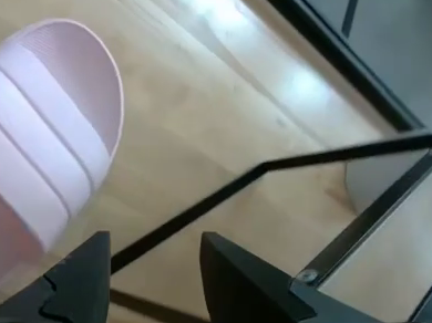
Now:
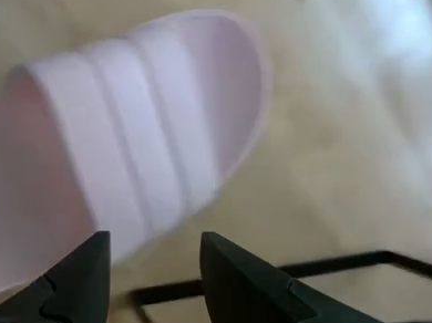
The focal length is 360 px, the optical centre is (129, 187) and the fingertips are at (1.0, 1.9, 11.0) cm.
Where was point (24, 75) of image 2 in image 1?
out of view
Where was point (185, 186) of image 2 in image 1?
[86, 170]
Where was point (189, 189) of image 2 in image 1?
[89, 171]
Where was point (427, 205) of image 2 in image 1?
[277, 119]
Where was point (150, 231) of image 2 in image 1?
[69, 214]
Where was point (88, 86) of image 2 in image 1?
out of view
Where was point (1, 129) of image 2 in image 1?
out of view
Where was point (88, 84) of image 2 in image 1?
out of view
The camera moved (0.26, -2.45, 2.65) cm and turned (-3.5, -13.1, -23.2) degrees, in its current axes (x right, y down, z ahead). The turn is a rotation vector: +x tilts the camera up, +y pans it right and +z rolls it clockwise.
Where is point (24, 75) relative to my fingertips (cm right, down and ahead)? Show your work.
In image 1: out of view, so can't triangulate
Depth ≈ 13.4 cm
Right of the camera = (x - centre x) × depth / focal length = (24 - 129) × 13.4 / 360 = -3.9 cm
Down from the camera = (y - centre y) × depth / focal length = (75 - 187) × 13.4 / 360 = -4.2 cm
From the fingertips = (right, down, depth) - fingertips = (-3.9, -4.2, 13.4) - (1.0, 1.9, 11.0) = (-4.9, -6.1, 2.4) cm
Between the fingers? no
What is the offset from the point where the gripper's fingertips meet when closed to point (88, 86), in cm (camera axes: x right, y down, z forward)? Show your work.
In image 1: out of view, so can't triangulate
Depth ≈ 13.6 cm
Right of the camera = (x - centre x) × depth / focal length = (88 - 129) × 13.6 / 360 = -1.5 cm
Down from the camera = (y - centre y) × depth / focal length = (86 - 187) × 13.6 / 360 = -3.8 cm
From the fingertips = (right, down, depth) - fingertips = (-1.5, -3.8, 13.6) - (1.0, 1.9, 11.0) = (-2.5, -5.7, 2.6) cm
Between the fingers? no
